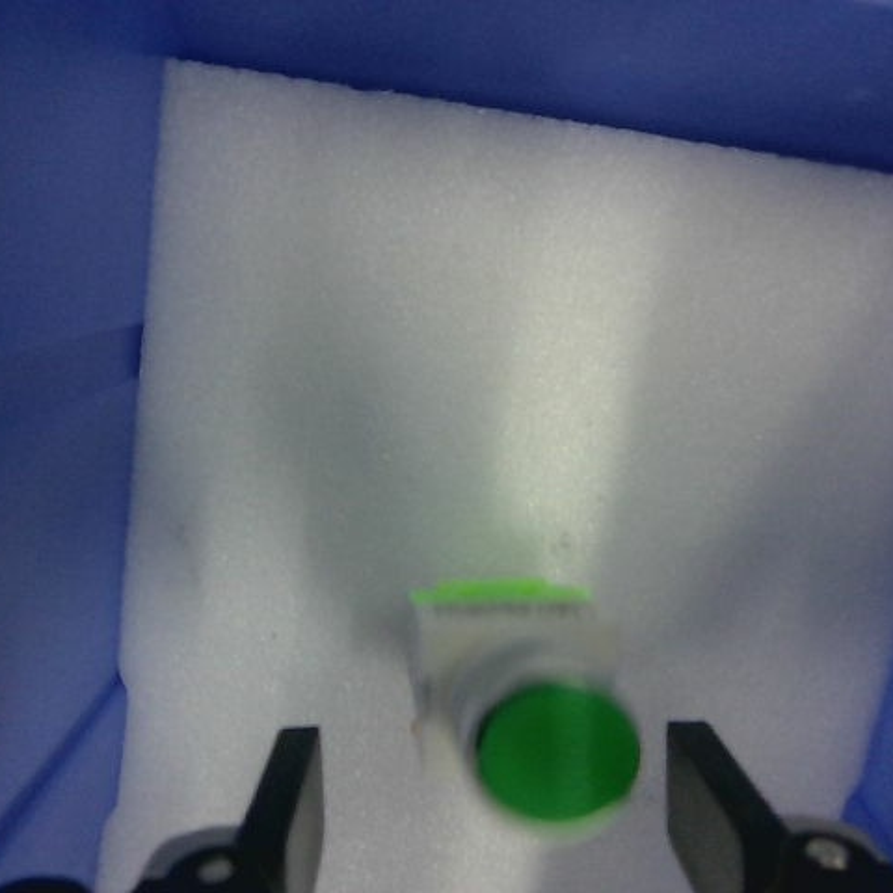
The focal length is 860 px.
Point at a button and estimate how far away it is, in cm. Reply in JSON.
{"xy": [529, 698], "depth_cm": 16.4}
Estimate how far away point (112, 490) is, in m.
0.20
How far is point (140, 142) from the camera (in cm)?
18.5
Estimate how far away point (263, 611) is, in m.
0.22
